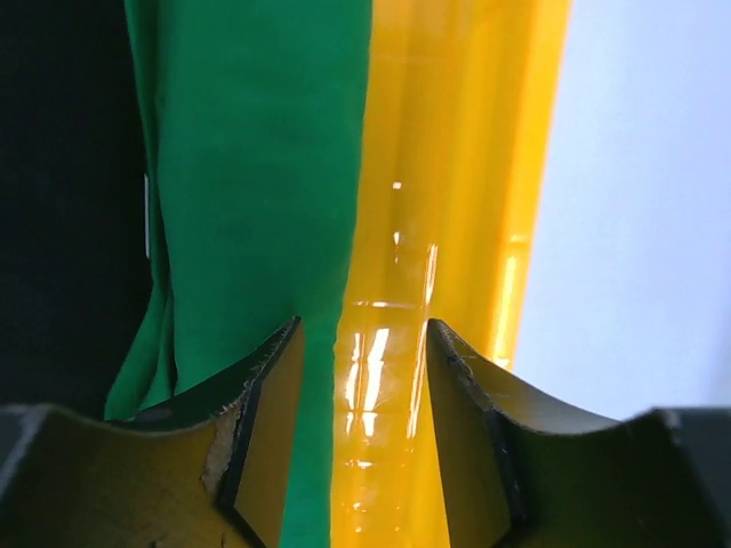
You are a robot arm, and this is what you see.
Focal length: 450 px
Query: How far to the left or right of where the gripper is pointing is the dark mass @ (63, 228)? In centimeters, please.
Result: left by 10.5 centimeters
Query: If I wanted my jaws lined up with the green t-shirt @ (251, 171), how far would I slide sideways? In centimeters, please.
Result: left by 3.4 centimeters
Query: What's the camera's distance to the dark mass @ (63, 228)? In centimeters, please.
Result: 15.5 centimeters
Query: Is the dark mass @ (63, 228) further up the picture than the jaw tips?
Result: yes
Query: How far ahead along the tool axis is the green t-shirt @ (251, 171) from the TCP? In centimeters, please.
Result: 3.2 centimeters
